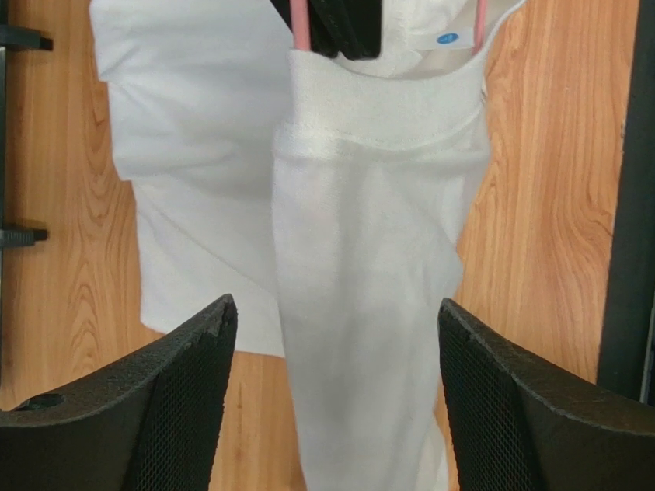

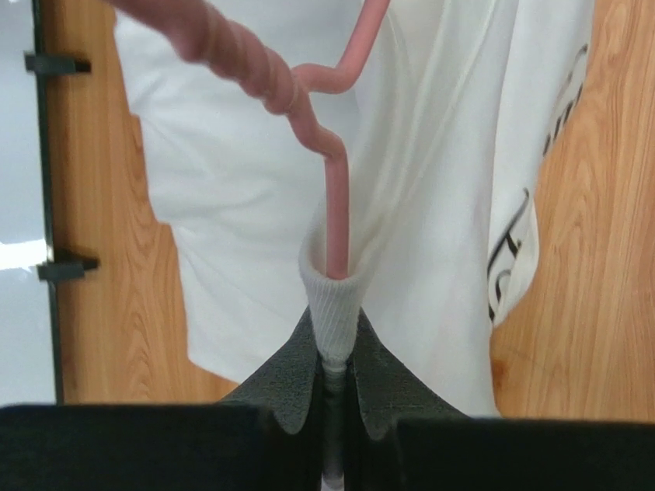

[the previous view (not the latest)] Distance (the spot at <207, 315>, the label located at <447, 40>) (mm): 113
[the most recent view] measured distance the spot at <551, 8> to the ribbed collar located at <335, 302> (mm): 208
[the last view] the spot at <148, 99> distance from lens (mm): 300
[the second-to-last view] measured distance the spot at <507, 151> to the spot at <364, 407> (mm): 235
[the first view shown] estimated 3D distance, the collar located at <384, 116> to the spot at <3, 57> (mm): 347
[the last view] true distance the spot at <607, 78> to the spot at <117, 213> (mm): 333
